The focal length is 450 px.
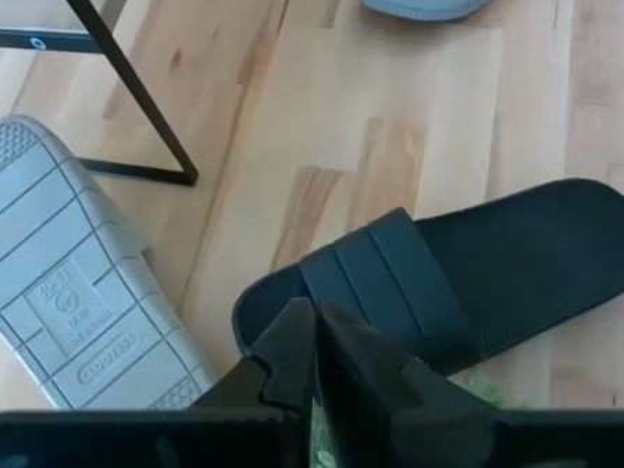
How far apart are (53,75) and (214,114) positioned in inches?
6.45

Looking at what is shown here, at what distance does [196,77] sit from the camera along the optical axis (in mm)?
369

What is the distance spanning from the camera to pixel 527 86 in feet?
1.107

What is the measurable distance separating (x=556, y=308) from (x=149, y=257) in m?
0.260

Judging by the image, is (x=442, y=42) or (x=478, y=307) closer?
(x=478, y=307)

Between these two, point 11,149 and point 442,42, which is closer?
point 11,149

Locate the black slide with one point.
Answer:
[449,285]

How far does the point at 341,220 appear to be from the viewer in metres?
0.315

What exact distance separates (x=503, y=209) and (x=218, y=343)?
196mm

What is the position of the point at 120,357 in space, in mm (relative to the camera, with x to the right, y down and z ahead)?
(-110, 71, 247)

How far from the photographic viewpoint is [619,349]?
27.4cm

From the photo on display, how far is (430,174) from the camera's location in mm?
321

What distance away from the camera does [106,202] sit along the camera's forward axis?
27.5 cm

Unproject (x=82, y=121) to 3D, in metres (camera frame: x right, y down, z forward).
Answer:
(-0.194, -0.095, 0.364)

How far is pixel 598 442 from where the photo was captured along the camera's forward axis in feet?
0.121

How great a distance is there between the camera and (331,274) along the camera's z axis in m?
0.248

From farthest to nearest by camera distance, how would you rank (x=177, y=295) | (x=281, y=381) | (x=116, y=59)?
(x=177, y=295) → (x=116, y=59) → (x=281, y=381)

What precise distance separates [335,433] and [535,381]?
0.231 metres
